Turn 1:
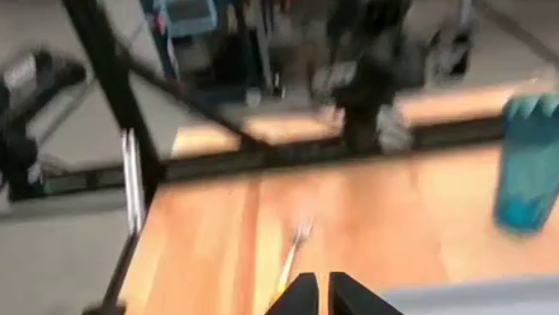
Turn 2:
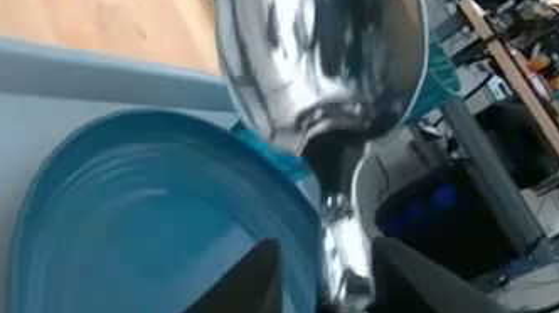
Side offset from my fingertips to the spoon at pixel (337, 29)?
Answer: 0.1 inches to the right
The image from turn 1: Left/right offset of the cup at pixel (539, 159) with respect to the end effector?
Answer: 10.6 inches to the right
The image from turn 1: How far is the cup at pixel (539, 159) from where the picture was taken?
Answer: about 17.5 inches
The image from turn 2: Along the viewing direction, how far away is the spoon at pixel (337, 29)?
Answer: about 4.4 inches
